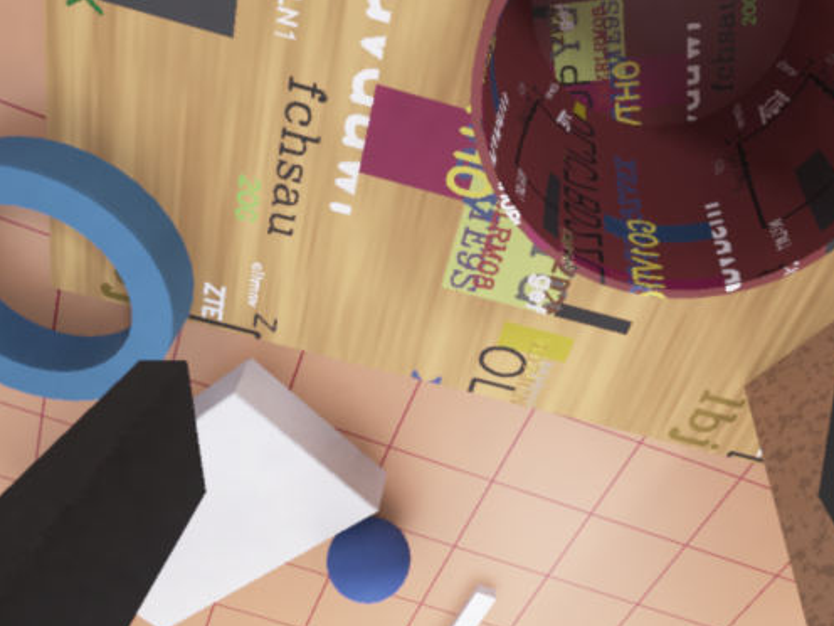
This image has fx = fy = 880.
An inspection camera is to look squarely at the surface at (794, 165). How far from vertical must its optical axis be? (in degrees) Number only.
85

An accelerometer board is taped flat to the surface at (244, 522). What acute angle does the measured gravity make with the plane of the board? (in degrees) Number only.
90

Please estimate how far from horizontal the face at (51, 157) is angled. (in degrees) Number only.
90

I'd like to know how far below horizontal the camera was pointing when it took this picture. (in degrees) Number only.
54

